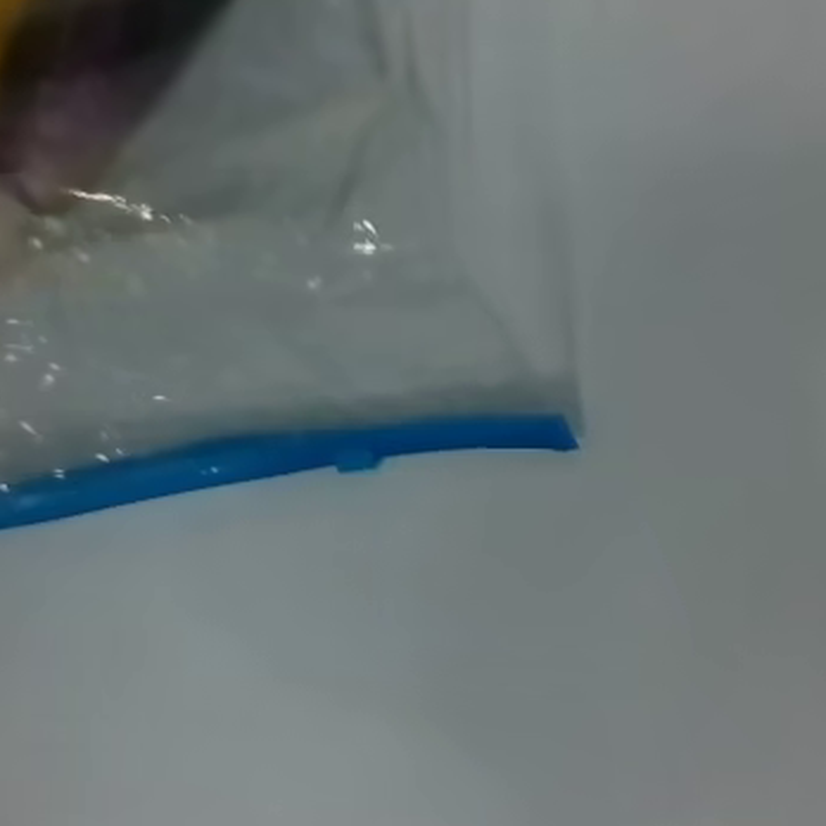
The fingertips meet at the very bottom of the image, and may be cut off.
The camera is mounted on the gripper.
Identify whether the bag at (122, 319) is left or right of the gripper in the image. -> left
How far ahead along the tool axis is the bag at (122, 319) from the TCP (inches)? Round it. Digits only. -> 10
